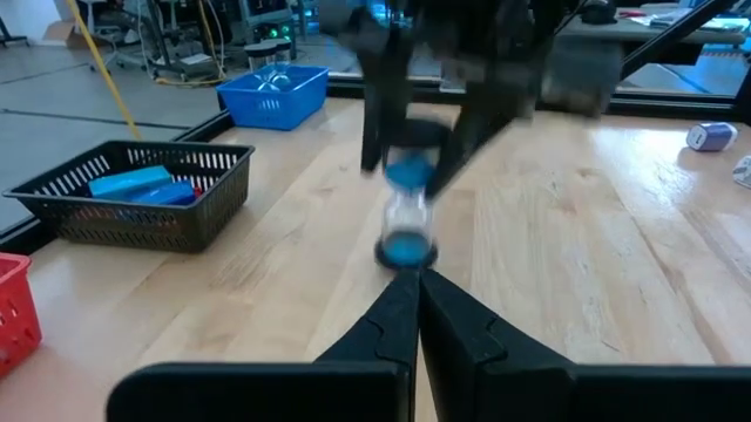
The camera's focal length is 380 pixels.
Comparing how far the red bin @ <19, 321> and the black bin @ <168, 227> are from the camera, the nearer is the red bin.
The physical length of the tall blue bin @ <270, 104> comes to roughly 0.153 m.
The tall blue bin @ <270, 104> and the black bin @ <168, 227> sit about 0.276 m from each other.
